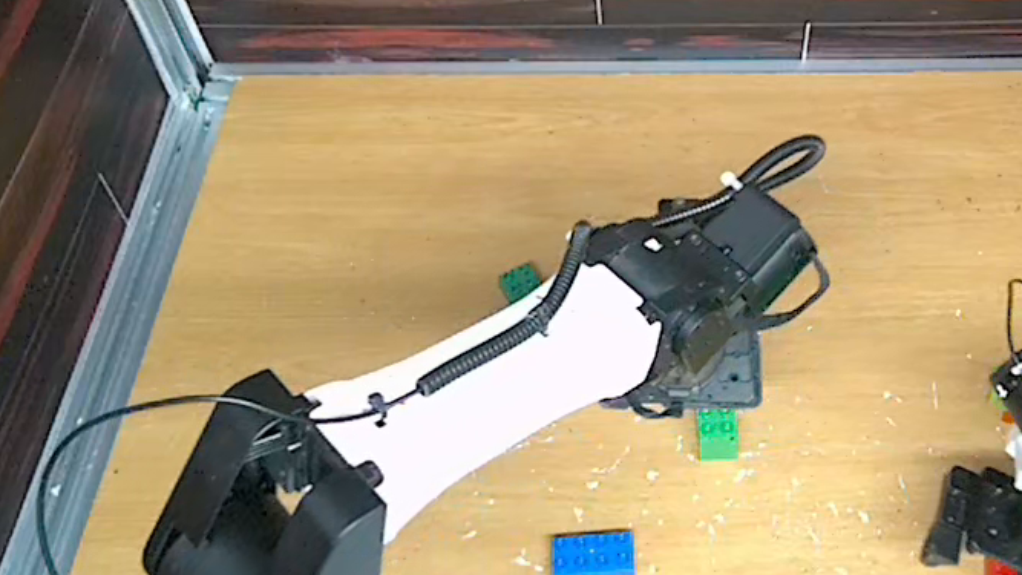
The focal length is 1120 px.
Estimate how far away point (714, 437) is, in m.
0.917
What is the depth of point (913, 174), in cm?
114.1
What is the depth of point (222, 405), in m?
0.480
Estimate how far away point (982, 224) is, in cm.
109.6
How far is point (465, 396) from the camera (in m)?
0.511
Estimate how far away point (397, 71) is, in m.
1.244
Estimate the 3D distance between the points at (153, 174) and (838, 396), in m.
0.757
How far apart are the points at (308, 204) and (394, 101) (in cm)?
15.4
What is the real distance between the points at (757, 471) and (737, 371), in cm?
19.3
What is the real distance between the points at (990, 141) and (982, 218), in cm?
10.0
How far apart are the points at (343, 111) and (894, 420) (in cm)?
65.7
